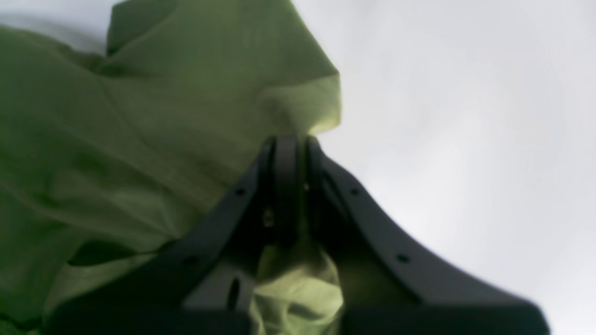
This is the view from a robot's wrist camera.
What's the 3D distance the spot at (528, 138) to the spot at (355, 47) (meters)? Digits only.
0.173

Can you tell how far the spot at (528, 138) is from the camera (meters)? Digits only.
0.224

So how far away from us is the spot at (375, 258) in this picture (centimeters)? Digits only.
6.1

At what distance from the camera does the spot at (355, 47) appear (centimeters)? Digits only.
21.2

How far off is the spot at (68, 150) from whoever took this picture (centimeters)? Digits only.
13.2

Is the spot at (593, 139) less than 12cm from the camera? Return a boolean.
false

